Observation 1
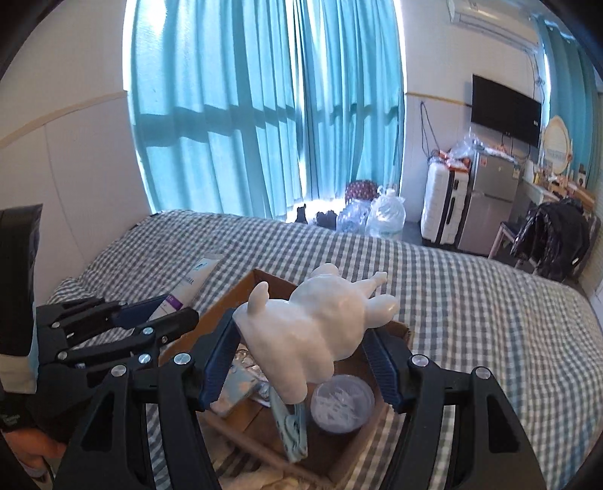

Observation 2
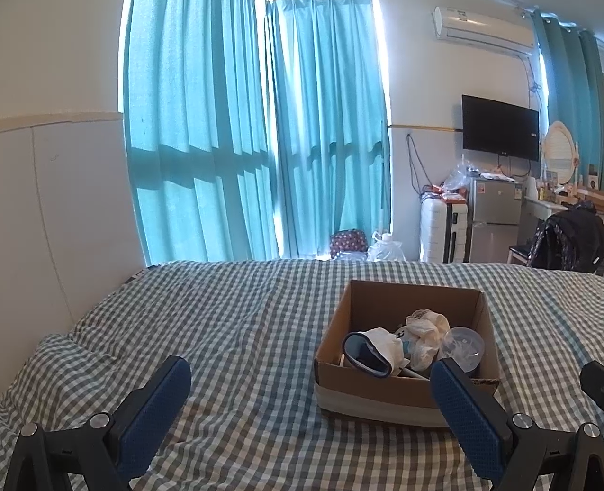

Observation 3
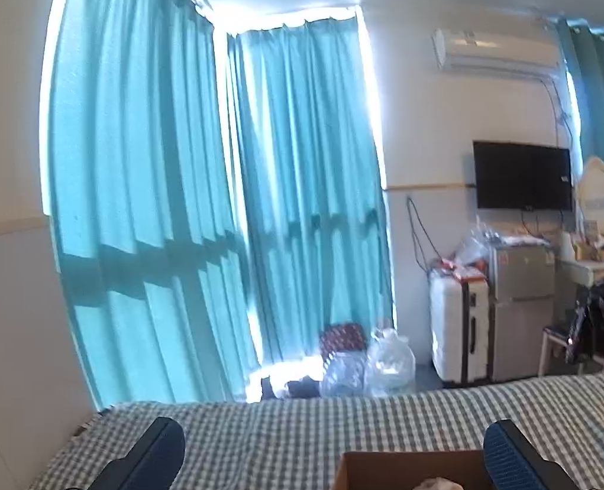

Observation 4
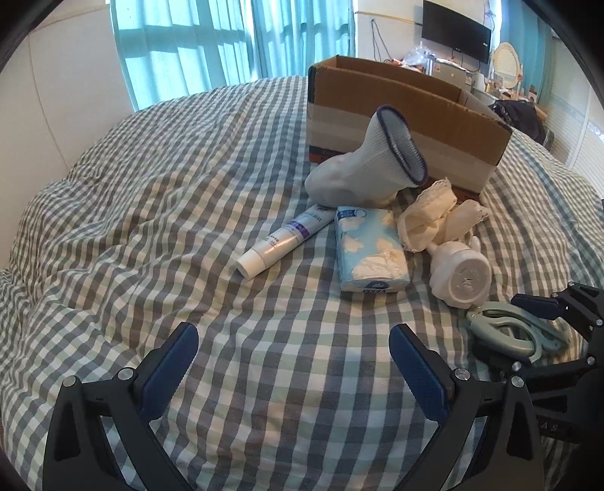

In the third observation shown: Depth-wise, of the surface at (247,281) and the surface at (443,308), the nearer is the surface at (443,308).
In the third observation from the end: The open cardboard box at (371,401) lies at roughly 30.1 cm from the camera.
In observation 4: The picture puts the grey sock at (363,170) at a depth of 16.9 cm.
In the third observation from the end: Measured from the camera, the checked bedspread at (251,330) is 50.5 cm away.
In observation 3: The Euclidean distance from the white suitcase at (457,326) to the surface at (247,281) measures 133.1 cm.
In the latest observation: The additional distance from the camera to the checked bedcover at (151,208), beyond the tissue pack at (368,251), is 6.8 cm.
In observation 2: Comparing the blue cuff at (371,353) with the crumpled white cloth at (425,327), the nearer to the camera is the blue cuff.
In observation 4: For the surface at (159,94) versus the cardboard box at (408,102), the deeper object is the surface at (159,94).
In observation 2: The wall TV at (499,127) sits 176.8 cm from the camera.
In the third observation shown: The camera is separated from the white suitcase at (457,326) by 180.7 cm.
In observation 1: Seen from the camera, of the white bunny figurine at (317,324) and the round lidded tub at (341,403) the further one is the round lidded tub.
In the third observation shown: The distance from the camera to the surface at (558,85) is 195.9 cm.
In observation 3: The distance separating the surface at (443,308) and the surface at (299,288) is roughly 98.1 cm.
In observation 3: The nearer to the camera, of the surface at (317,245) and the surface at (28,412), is the surface at (28,412).
